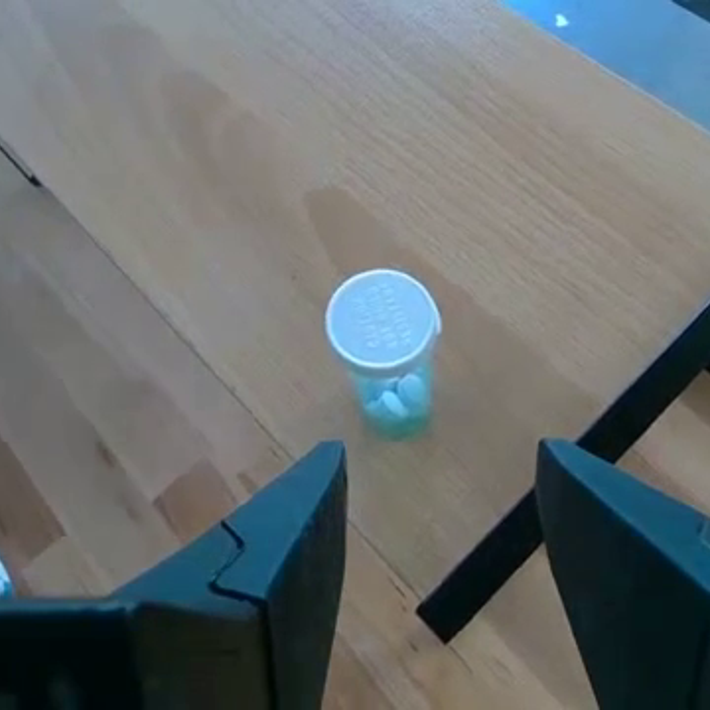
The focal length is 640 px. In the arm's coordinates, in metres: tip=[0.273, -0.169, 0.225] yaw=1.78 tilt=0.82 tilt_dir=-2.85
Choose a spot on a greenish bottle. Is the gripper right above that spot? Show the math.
Greenish bottle: pixel (383, 355)
Spot straight below the gripper: (453, 552)
Error right in the picture: about -0.014 m
Error up in the picture: about 0.035 m
Picture right, in the arm's axes = (cos(yaw), sin(yaw)) = (cos(1.78), sin(1.78)) = (-0.208, 0.978)
Picture up, in the arm's axes = (-sin(yaw), cos(yaw)) = (-0.978, -0.208)
Move = error right * picture right + error up * picture up = -0.014 * (-0.208, 0.978) + 0.035 * (-0.978, -0.208) = (-0.031, -0.021) m
Goal = tip + move = (0.273, -0.169) + (-0.031, -0.021) = (0.242, -0.190) m
Length of the move = sqrt((-0.031)^2 + (-0.021)^2) = 0.037 m
Lined up (within 0.02 m)? 0.037 >= 0.02, so no
